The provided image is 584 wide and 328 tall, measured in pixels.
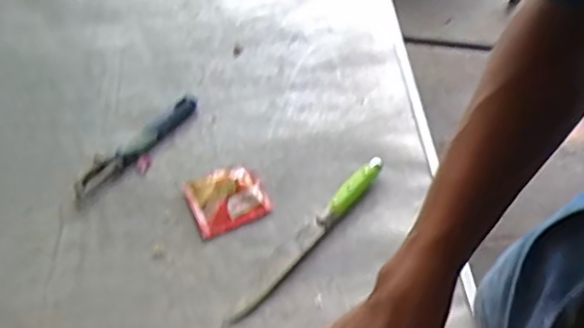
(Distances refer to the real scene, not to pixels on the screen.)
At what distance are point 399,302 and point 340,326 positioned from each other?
4.9 cm

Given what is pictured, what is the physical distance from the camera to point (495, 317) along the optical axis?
0.496 meters

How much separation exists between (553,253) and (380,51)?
19.04 inches

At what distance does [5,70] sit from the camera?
825 millimetres

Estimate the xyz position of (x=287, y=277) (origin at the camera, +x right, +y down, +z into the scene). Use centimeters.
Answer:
(-0.4, 11.5, 62.0)

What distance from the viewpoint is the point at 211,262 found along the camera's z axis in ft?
2.105

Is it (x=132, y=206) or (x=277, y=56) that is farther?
(x=277, y=56)

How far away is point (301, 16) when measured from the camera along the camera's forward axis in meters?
0.892

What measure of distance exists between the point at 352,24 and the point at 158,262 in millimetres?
438

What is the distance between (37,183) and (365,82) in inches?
16.65

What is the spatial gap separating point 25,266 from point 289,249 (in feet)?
0.901

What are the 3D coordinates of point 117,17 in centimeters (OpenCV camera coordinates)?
(-25.0, -21.0, 89.0)

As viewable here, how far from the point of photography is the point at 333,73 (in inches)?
31.95

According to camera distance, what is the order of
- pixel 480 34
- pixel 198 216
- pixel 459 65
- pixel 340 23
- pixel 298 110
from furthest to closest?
pixel 480 34
pixel 459 65
pixel 340 23
pixel 298 110
pixel 198 216

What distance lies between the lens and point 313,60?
32.73 inches

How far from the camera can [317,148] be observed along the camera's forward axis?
73.0cm

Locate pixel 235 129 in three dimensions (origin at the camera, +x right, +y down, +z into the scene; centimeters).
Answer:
(-7.0, -4.3, 76.4)

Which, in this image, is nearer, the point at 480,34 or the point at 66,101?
the point at 66,101

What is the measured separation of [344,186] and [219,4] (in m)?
0.385

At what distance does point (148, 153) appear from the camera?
72.4 centimetres

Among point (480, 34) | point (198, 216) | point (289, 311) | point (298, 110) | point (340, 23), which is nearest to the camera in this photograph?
point (289, 311)

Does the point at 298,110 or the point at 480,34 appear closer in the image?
the point at 298,110

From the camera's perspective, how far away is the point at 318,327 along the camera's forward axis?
58.1 centimetres
